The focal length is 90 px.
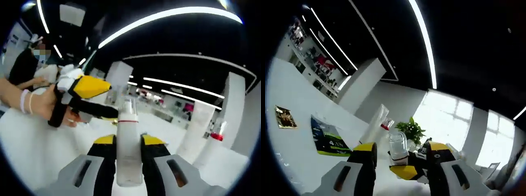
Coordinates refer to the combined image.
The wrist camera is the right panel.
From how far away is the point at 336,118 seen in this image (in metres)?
0.375

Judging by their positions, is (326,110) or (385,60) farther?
(385,60)

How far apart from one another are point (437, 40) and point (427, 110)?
1937mm

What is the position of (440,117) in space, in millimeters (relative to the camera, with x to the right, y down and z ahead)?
(1168, 421, 2274)

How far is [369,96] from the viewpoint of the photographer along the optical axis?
3.307 m

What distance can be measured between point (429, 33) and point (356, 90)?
2451 millimetres

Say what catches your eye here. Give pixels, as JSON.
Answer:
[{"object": "table", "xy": [293, 151]}]

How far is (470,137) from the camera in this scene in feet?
5.430

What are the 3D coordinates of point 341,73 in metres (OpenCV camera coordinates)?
(-3.103, -1.604, 3.689)

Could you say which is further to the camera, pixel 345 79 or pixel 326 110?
pixel 345 79

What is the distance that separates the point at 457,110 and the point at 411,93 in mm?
1649

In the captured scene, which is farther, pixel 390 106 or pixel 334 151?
pixel 390 106

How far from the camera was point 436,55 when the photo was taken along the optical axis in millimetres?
1802

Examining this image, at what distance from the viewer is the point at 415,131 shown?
0.917 metres

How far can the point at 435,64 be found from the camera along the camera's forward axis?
2.038 m

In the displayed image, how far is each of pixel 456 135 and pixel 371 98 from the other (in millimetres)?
3121

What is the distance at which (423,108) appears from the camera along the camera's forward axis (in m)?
2.571

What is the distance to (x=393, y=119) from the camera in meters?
2.583
